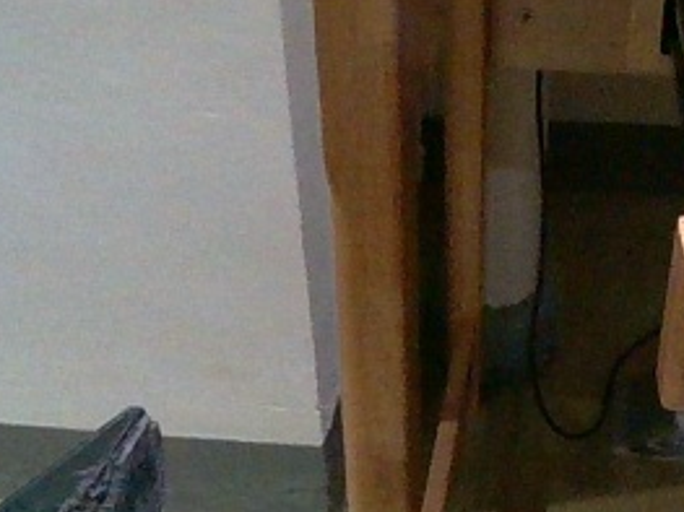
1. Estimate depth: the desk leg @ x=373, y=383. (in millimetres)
about 546 mm
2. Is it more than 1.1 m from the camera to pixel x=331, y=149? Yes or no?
no
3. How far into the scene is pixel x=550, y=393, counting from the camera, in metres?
about 1.154 m
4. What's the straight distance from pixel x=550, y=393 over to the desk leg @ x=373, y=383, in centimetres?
about 65.2 cm
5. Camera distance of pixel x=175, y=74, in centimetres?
about 78.5 cm
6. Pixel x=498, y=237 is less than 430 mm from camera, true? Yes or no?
no
